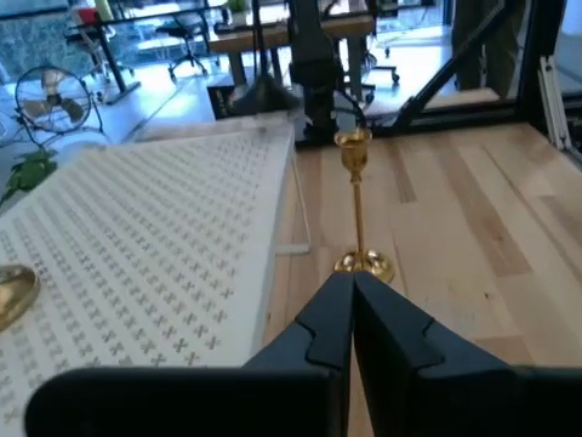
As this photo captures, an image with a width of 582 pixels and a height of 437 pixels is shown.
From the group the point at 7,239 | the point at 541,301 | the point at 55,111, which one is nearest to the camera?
the point at 7,239

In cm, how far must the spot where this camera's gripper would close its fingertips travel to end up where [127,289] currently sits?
17.2

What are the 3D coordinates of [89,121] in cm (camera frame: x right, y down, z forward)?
(-193.4, -92.7, 389.9)

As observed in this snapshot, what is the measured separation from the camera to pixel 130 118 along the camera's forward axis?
12.693ft

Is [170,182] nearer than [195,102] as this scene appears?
Yes

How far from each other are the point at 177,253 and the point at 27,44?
5.609 m

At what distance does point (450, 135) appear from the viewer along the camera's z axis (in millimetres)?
694

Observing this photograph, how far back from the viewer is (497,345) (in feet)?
1.092

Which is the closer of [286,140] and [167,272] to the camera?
[167,272]

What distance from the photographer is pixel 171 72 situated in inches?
185.71

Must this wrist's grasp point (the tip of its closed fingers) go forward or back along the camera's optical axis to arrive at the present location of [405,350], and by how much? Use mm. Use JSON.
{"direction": "back", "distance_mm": 46}

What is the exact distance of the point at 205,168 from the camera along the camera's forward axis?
35.5cm

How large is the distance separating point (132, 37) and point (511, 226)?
5159 mm

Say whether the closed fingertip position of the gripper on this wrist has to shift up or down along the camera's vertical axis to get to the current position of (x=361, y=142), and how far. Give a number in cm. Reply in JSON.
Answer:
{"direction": "up", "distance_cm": 8.8}

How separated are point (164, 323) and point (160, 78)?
5.365m

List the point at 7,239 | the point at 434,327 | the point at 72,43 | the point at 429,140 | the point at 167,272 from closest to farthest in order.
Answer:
the point at 434,327 < the point at 167,272 < the point at 7,239 < the point at 429,140 < the point at 72,43

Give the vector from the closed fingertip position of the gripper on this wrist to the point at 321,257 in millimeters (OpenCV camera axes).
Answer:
(21, 27, 367)

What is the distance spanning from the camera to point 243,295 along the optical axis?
212 mm

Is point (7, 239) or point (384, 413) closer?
point (384, 413)

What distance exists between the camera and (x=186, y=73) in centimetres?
487.5

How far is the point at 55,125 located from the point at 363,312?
14.140 ft

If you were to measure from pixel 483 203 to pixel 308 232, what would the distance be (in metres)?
0.237

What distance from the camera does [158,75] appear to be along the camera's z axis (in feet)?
16.749

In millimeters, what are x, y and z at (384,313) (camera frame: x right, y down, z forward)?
(19, 19, 77)

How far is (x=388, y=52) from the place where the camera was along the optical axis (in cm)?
392.1

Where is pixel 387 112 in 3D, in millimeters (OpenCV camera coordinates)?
(196, -215, 786)

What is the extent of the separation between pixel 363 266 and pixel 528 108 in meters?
0.490
